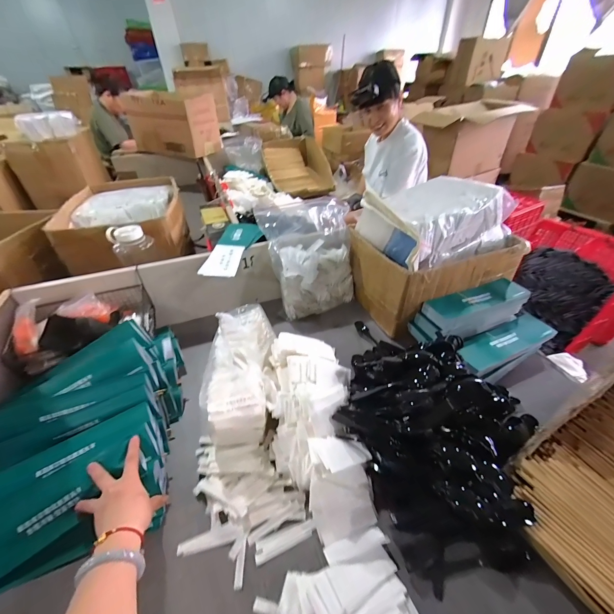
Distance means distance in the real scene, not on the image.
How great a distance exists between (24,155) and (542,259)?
2384 millimetres

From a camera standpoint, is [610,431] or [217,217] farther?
[217,217]

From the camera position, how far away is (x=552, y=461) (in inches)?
17.76

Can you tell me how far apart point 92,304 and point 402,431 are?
72.5 centimetres

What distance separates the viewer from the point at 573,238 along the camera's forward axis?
50.02 inches

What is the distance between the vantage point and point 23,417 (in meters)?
0.519

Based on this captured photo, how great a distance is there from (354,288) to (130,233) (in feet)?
2.137

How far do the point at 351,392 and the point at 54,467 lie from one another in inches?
21.07

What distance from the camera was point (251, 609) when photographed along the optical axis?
0.390 metres

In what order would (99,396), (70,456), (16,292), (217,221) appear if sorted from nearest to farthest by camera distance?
1. (70,456)
2. (99,396)
3. (16,292)
4. (217,221)

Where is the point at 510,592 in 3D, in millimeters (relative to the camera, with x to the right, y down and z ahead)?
(279, 392, 390)

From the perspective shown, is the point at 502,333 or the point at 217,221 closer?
the point at 502,333

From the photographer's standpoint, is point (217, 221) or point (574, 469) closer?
point (574, 469)

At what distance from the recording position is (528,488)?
437 millimetres

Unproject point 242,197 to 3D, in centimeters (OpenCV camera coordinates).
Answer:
(-31.1, -52.6, 136.2)

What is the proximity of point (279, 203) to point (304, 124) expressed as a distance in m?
1.470

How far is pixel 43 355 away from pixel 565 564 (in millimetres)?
980

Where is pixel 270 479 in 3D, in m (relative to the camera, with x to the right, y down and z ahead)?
(-0.064, 0.303, 0.500)

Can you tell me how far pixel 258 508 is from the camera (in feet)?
1.521

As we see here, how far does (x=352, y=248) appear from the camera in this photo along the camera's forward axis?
833 mm

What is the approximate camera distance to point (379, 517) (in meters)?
0.460

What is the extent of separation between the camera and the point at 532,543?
0.406 m

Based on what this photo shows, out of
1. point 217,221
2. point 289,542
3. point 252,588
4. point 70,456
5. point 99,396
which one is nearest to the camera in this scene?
point 252,588
